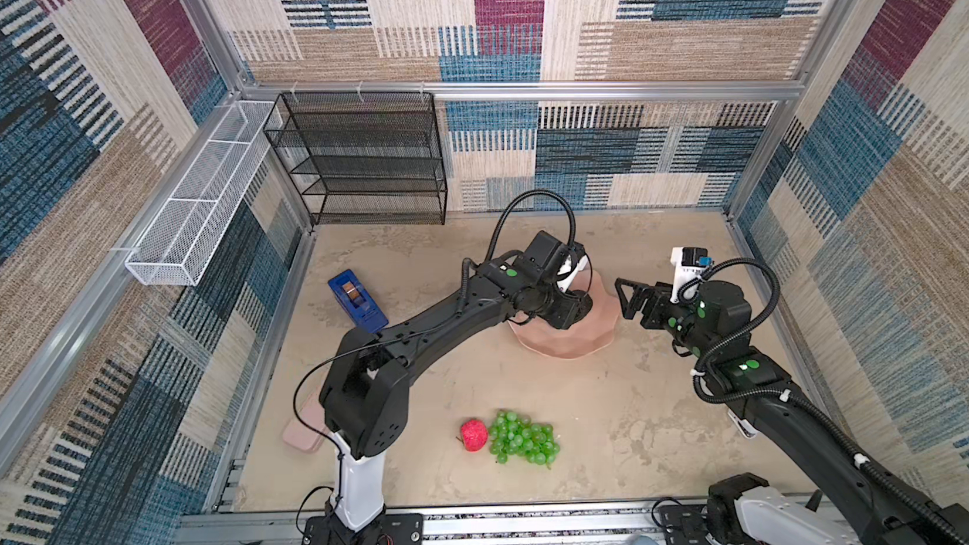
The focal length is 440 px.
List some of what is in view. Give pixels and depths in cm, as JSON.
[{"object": "green fake grape bunch", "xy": [511, 433], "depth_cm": 81.6}]
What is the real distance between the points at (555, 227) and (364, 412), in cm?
81.3
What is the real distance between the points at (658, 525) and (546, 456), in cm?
20.9
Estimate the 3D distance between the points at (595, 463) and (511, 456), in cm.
15.5
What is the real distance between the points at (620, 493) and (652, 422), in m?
0.151
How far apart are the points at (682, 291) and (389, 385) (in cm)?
47.0
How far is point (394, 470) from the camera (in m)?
0.824
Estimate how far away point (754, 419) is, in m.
0.560
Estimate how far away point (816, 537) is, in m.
0.521
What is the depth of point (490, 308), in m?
0.587
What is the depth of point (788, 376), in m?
0.569
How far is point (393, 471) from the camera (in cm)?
82.0
